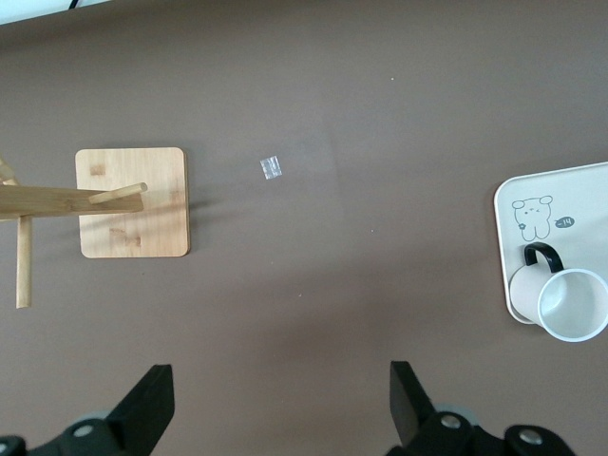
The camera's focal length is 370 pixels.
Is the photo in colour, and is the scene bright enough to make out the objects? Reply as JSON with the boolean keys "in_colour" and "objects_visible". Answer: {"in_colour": true, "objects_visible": true}
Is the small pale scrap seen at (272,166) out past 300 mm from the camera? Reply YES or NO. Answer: YES
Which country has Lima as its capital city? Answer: Peru
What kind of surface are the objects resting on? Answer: They are resting on a plain, smooth, grey-brown surface.
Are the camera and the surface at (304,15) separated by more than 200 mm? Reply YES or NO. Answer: YES
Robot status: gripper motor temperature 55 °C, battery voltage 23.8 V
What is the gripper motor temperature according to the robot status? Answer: 55 °C
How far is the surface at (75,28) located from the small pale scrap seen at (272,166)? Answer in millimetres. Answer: 344 mm
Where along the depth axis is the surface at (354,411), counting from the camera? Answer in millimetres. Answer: 560 mm
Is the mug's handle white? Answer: No, the mug's handle is black.
